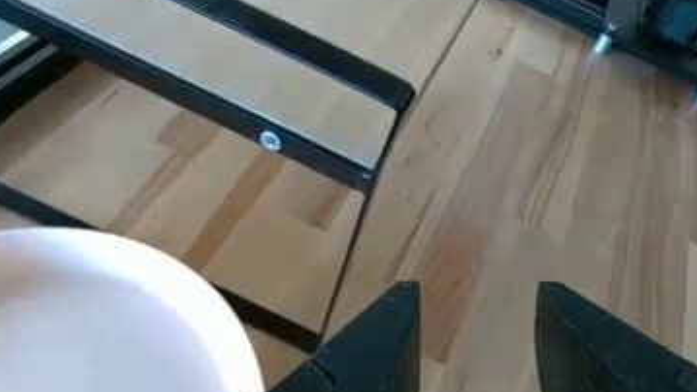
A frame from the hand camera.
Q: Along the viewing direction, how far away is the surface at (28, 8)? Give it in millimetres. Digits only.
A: 216
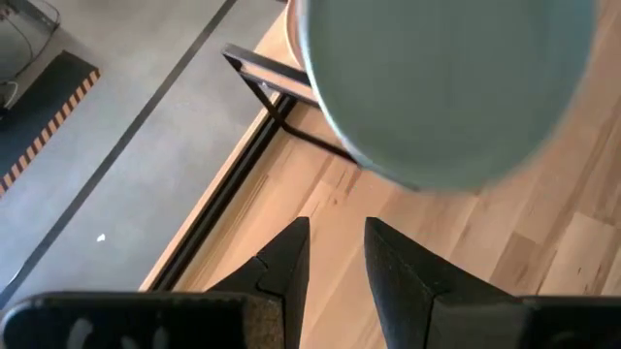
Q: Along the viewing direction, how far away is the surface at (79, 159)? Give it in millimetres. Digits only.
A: 1744
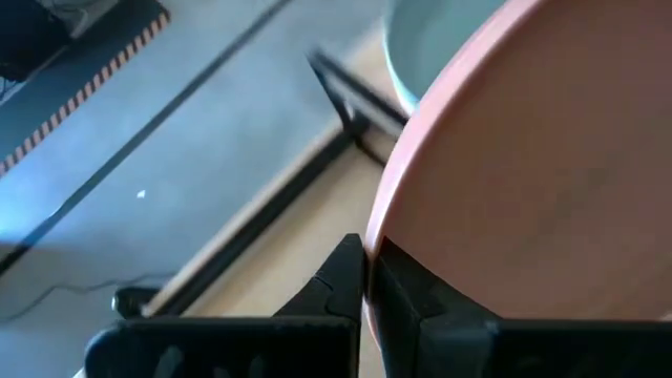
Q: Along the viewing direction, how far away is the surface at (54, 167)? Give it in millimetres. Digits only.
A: 1799
